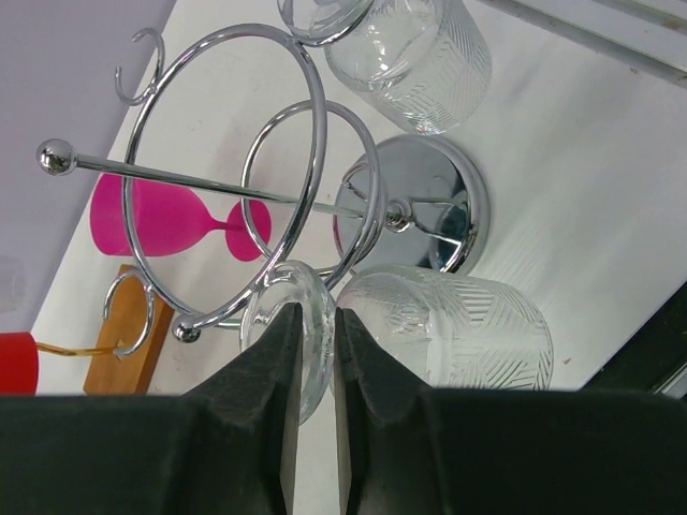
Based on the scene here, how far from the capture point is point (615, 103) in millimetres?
338

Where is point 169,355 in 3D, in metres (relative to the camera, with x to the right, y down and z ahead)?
(-0.232, 0.130, 0.609)

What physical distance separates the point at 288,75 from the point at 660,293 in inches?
16.28

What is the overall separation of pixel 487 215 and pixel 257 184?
0.27 metres

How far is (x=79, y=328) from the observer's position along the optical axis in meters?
0.75

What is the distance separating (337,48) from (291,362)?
0.17 m

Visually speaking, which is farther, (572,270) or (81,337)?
(81,337)

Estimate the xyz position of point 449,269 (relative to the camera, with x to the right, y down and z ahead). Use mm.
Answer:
(86, 10, 383)

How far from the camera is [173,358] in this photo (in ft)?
1.99

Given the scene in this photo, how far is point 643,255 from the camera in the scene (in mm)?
323

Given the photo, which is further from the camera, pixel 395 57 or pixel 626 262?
pixel 626 262

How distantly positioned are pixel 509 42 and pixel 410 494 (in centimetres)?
41.7

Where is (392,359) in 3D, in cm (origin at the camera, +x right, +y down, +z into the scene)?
(1.0, 2.1, 9.8)

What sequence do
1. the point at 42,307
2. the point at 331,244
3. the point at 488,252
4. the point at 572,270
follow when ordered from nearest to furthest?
the point at 572,270 → the point at 488,252 → the point at 331,244 → the point at 42,307

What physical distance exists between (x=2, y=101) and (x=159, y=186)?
1.250ft

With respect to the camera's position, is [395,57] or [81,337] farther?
[81,337]

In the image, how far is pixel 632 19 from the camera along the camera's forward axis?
1.147 feet

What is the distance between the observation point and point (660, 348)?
1.035ft

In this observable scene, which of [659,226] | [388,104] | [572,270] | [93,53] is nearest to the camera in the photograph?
[388,104]

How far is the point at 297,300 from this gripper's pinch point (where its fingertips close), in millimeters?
8

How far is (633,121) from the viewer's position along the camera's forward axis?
33.1 centimetres

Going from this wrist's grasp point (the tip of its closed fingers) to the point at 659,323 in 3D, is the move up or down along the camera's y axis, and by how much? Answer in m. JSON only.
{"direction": "down", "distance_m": 0.026}

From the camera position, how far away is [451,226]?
1.251 feet

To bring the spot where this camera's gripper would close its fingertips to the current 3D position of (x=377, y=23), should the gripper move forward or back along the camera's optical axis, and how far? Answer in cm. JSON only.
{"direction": "forward", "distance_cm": 5.6}

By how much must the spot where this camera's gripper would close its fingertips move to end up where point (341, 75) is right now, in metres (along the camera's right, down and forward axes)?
(0.007, -0.109, 0.085)

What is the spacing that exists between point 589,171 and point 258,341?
0.32 meters

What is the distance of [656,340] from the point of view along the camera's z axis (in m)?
0.32
